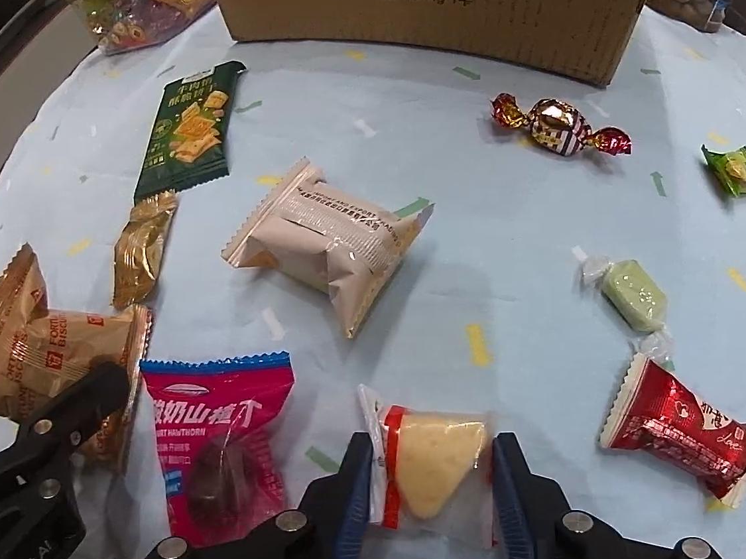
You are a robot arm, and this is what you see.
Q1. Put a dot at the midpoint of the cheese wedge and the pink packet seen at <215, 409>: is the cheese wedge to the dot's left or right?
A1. Right

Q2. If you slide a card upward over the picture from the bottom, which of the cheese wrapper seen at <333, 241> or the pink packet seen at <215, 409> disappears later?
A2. The cheese wrapper

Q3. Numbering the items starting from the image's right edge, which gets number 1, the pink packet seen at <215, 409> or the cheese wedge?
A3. The cheese wedge

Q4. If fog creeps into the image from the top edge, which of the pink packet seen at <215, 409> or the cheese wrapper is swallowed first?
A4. The cheese wrapper

